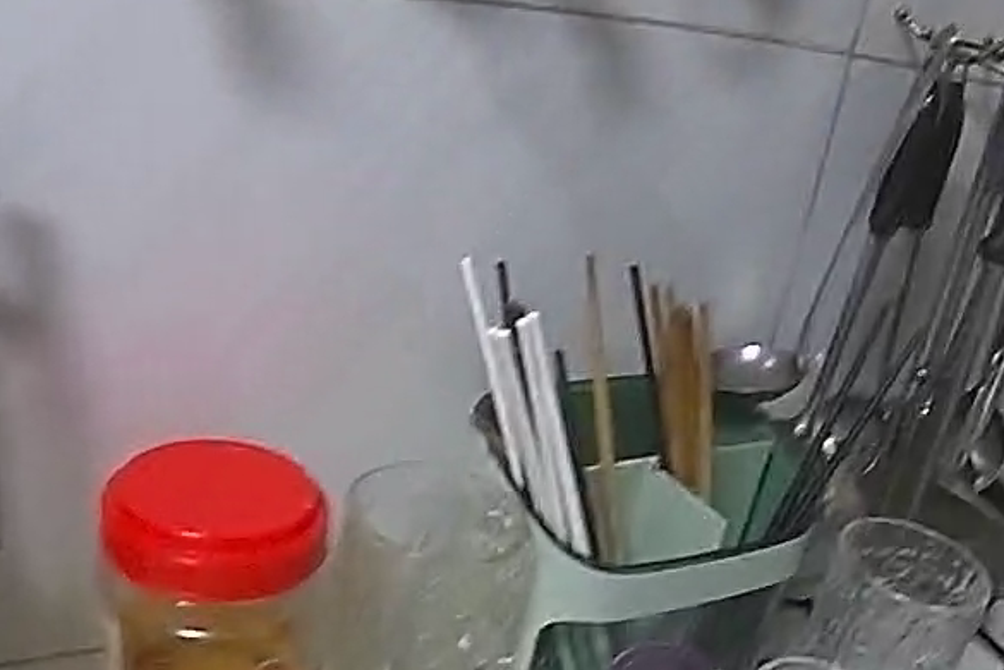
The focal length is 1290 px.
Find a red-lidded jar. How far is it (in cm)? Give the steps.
Location: (211, 531)
Endpoints: (106, 607), (309, 626)
Span in the image = sqrt((309 - 106)^2 + (626 - 607)^2) = 204 px
Actual span ≈ 8.0 cm
Depth = focal length * actual span / span in the image = 1290 * 8.0 / 204 = 50.6 cm
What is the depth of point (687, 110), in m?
0.59
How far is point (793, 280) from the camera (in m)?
0.69
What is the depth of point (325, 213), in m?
0.53
